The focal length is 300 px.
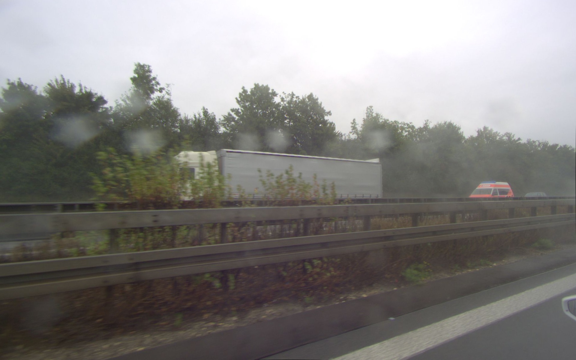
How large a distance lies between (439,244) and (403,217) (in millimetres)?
2060

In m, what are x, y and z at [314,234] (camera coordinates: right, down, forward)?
(0.35, 0.74, 4.35)

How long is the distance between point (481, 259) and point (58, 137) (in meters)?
28.0

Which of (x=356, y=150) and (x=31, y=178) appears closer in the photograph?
(x=31, y=178)

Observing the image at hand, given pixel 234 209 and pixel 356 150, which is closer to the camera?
pixel 234 209

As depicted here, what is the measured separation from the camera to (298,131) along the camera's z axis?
36.9 m

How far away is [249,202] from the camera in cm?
430

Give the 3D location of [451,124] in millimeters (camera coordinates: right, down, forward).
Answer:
(27771, -9498, 50894)

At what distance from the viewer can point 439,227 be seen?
19.1 ft

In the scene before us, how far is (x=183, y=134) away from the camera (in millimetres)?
28633

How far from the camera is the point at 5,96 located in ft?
71.5

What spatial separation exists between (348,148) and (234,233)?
36.8 m

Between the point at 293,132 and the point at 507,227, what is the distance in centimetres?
3095

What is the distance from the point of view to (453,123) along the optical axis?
50697 millimetres

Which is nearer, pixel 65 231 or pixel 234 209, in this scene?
pixel 65 231

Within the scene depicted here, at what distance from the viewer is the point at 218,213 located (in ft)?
12.6

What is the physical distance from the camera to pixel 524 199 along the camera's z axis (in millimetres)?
7989

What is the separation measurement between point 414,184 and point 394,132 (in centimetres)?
795

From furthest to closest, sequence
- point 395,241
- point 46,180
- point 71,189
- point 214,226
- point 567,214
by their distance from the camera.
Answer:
point 71,189
point 46,180
point 567,214
point 395,241
point 214,226

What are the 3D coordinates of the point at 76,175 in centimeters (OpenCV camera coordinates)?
(-1648, -48, 2280)

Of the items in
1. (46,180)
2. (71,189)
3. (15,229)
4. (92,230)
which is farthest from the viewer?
(71,189)

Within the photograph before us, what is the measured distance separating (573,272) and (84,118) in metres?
29.6

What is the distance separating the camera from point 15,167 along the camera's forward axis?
21.2 m
